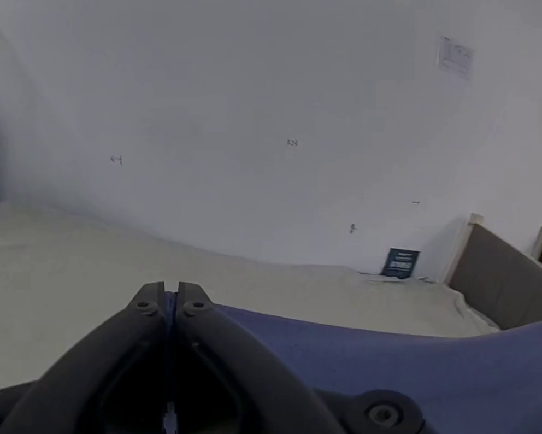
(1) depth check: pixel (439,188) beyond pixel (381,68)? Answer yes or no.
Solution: Yes.
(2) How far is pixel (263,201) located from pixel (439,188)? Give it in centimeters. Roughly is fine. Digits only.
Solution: 79
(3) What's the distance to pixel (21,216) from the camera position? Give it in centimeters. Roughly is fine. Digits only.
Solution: 88
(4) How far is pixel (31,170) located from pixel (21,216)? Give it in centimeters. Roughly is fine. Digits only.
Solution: 27
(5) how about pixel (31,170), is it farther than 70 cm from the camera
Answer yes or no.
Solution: Yes.
